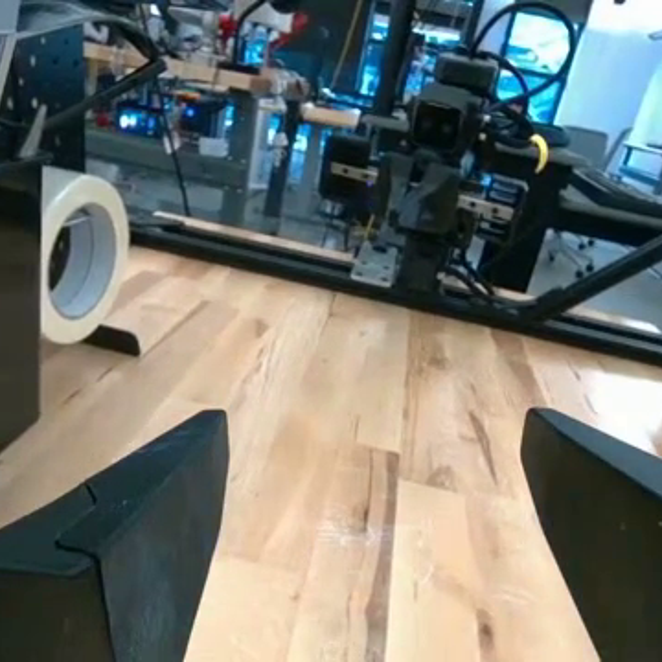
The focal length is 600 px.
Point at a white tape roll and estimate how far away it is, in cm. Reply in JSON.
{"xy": [83, 201], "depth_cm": 38.4}
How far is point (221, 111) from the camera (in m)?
2.233
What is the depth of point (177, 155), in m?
2.114
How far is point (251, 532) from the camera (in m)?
0.331
